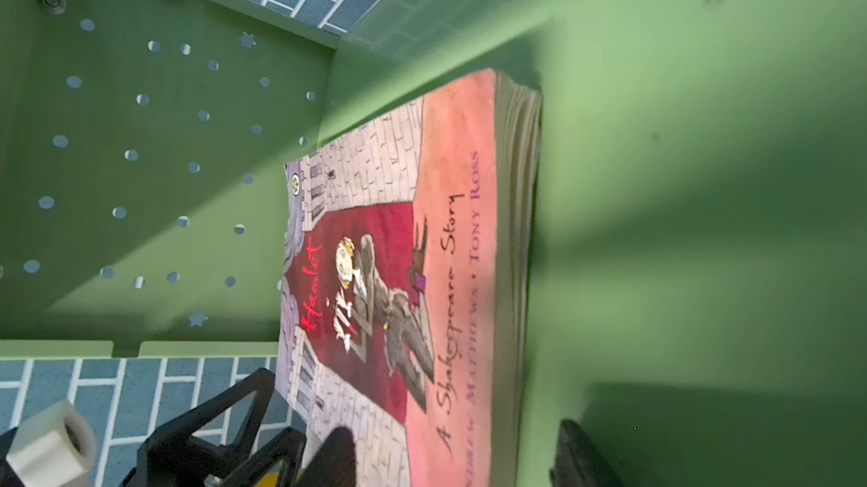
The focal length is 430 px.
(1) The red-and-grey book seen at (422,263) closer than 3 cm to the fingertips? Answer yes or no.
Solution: No
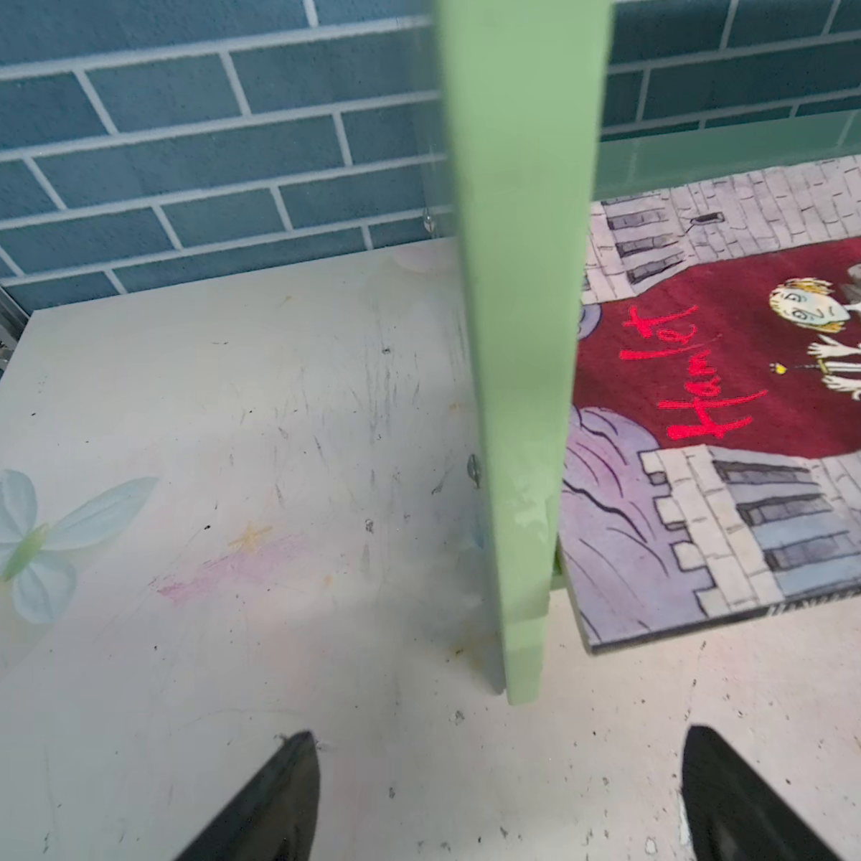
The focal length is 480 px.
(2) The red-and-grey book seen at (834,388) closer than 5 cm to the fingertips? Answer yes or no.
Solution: No
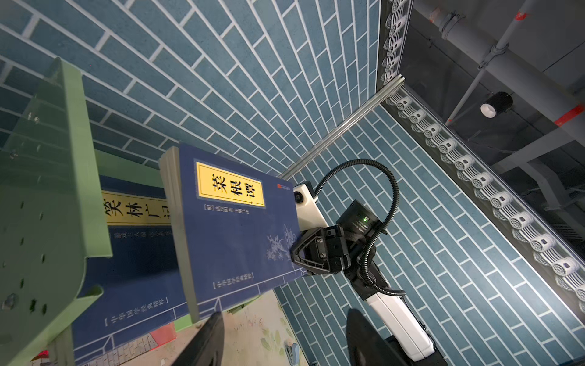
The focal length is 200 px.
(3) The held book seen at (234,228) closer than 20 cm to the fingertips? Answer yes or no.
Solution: Yes
